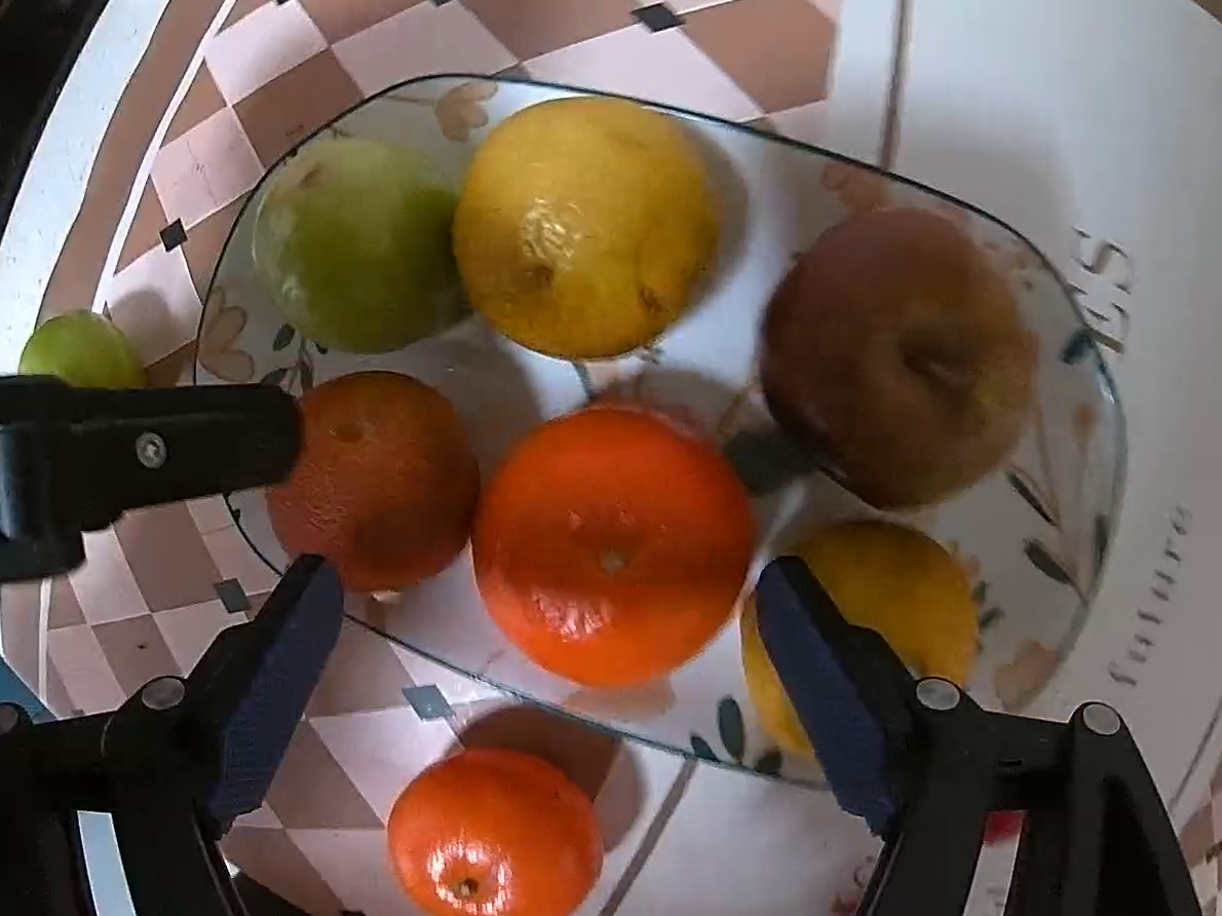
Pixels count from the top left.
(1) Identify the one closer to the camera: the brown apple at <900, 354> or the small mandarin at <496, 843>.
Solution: From the camera's viewpoint, the closer of the brown apple at <900, 354> and the small mandarin at <496, 843> is the brown apple.
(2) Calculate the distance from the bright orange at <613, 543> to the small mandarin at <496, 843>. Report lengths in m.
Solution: The 3D distance between the bright orange at <613, 543> and the small mandarin at <496, 843> comes to 0.091 metres.
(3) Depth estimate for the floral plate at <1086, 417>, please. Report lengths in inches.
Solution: In camera coordinates, the floral plate at <1086, 417> has a depth of 5.0 inches.
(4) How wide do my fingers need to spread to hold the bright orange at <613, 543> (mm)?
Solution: The bright orange at <613, 543> is approximately 59 millimetres in width.
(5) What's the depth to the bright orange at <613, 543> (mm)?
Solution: The bright orange at <613, 543> sits 121 millimetres from the camera.
